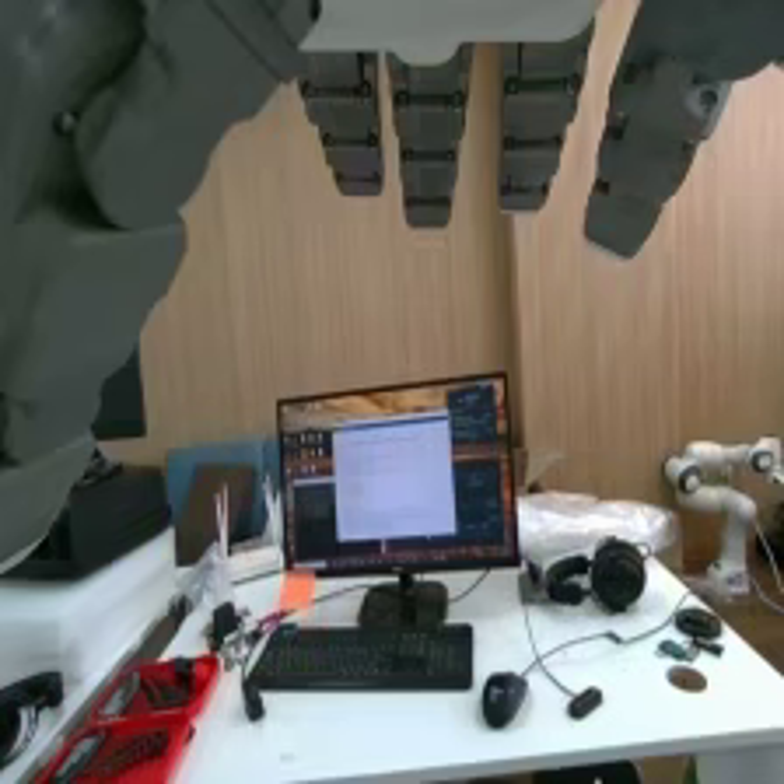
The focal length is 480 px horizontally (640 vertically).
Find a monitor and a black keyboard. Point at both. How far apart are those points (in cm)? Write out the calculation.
Monitor: pixel (407, 484), depth ≈ 107.4 cm
Black keyboard: pixel (295, 659), depth ≈ 95.7 cm
Offset in the image plane ≈ 33.6 cm
Depth offset = 107.4 − 95.7 = 11.7 cm
Total distance = √(offset in the image plane² + depth offset²) = √(33.6² + 11.7²) = 35.6 cm
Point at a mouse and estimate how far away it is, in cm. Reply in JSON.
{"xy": [505, 691], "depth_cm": 77.8}
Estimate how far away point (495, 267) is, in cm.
268.7
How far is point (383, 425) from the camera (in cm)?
108.9
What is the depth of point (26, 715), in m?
0.861
